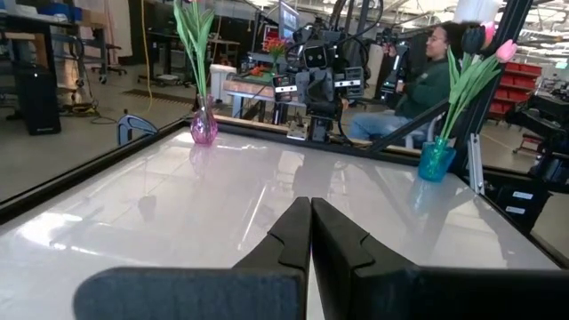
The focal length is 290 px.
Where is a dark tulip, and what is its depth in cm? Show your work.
Position in the image: (475, 35)
Edges: (473, 28), (473, 53)
Size in the image = 53 - 28 = 25 px
True size ≈ 4.2 cm
Depth = focal length × true size / size in the image = 290 × 4.2 / 25 = 48.7 cm
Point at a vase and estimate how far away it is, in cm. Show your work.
Position in the image: (437, 154)
Edges: (430, 180), (442, 138)
Size in the image = √((442 - 430)² + (180 - 138)²) = 44 px
True size ≈ 9.7 cm
Depth = focal length × true size / size in the image = 290 × 9.7 / 44 = 63.9 cm
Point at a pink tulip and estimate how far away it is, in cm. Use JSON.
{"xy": [508, 48], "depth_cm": 60.7}
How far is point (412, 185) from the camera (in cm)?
61.8
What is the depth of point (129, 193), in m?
0.432
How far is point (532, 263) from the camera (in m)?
0.412
